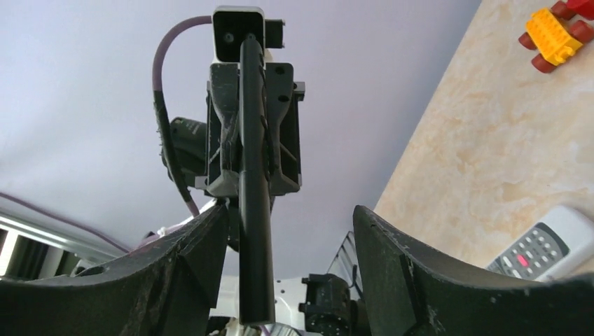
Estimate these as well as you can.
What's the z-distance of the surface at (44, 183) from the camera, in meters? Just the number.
0.717
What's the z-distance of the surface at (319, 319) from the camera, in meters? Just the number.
0.443
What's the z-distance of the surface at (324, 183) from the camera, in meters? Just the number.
0.762
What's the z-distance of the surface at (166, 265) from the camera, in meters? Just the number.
0.079
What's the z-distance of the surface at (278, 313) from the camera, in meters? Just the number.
0.470
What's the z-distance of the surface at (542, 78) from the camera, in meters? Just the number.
0.407
